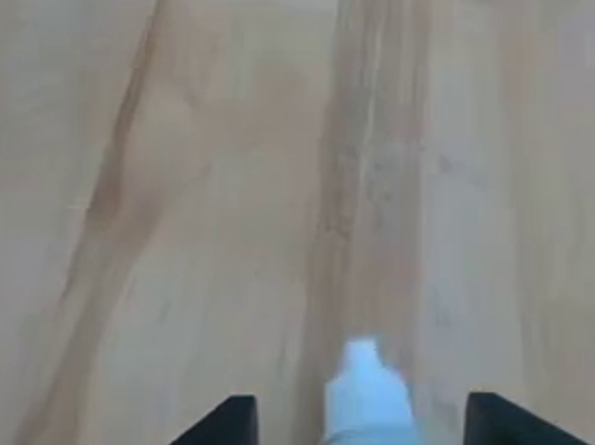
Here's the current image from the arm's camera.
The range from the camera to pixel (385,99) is one hundred eighty-five millimetres.
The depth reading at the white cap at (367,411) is one hundred fourteen millimetres.
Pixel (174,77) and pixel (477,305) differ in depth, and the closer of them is pixel (477,305).
